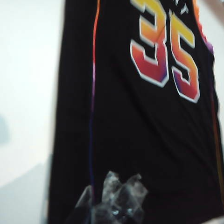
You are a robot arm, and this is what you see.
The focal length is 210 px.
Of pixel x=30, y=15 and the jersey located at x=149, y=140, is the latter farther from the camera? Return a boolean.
True

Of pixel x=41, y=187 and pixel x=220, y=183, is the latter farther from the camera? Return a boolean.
True

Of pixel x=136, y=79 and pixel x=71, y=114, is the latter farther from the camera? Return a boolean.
False

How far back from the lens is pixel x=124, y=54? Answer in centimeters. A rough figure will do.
Around 28 cm.

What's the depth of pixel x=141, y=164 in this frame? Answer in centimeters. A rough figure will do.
Around 28 cm.

